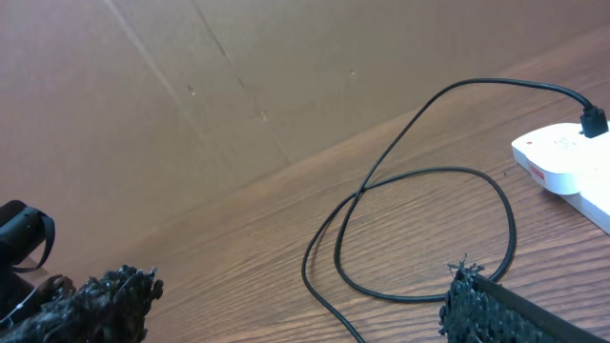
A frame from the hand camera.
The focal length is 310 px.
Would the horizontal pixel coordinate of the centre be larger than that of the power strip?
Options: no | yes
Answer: no
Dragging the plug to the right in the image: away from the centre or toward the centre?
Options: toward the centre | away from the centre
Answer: away from the centre
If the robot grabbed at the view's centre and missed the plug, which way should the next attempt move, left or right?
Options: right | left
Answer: right
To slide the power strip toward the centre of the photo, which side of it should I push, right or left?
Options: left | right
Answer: right
